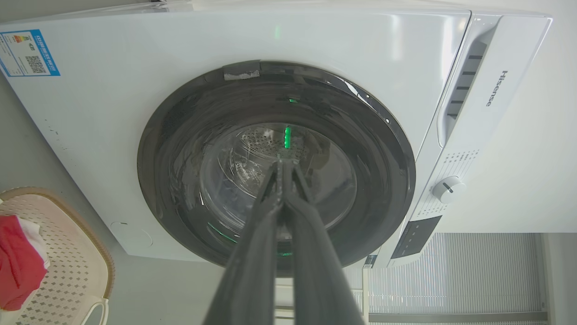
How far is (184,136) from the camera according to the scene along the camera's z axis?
0.372m

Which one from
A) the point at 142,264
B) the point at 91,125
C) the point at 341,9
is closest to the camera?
the point at 341,9

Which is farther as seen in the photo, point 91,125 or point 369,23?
point 91,125

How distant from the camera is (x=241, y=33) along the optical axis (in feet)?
0.995

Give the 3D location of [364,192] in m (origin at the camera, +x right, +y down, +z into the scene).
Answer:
(0.139, 0.055, 0.423)

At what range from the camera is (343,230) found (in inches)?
19.23

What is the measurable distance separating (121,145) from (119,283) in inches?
18.08

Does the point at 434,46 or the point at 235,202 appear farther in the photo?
the point at 235,202

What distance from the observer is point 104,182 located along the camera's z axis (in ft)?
1.608

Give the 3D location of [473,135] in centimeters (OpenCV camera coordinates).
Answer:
(32.7, -4.7, 39.4)

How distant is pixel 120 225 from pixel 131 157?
0.246 meters

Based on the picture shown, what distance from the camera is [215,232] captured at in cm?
50.2

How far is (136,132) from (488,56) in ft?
1.896

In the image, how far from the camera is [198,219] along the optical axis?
18.76 inches

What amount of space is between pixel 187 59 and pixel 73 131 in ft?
0.956

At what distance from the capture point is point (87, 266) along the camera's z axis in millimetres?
441

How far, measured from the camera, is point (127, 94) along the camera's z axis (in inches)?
14.42
